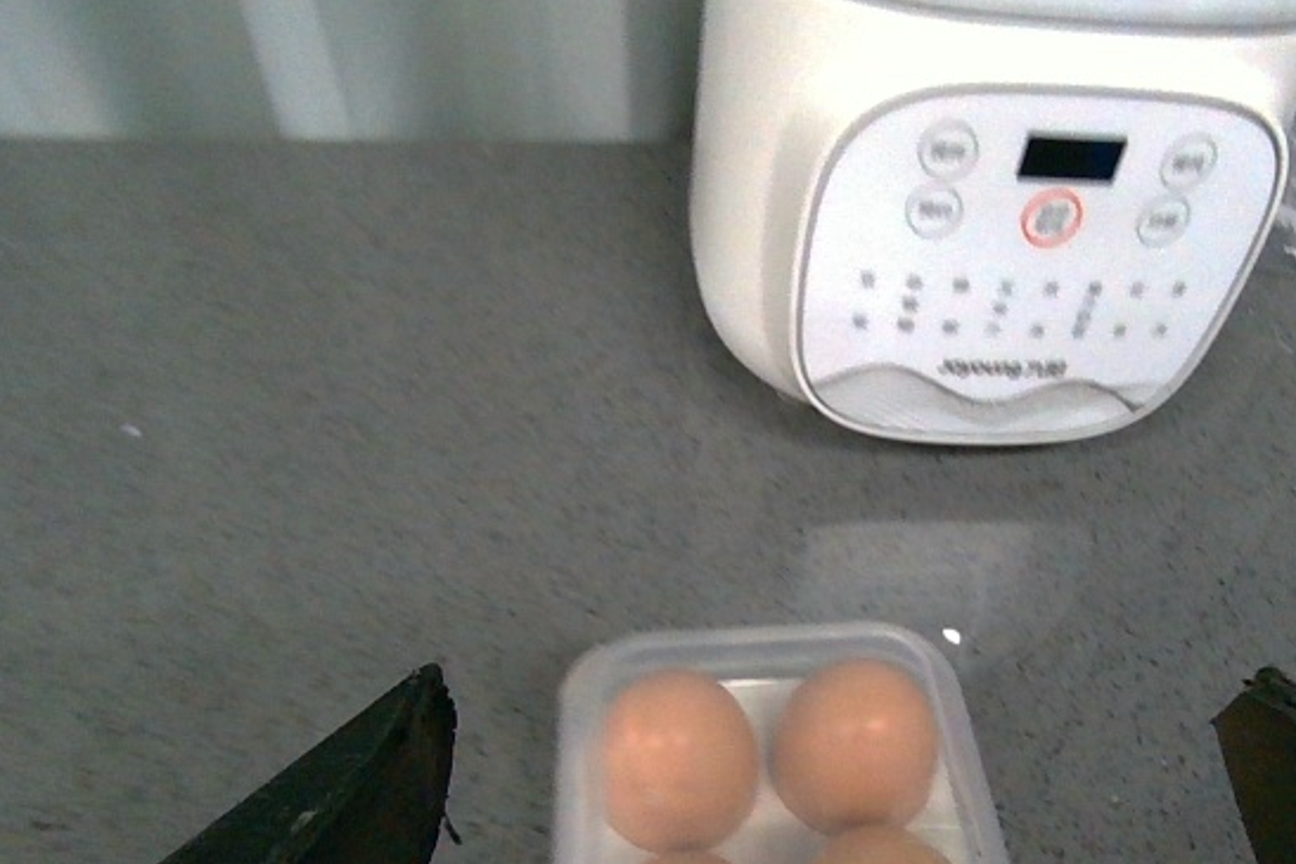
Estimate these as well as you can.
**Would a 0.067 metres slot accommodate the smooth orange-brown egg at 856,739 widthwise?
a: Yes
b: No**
a

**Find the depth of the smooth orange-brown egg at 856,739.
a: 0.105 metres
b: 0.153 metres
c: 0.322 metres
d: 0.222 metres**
d

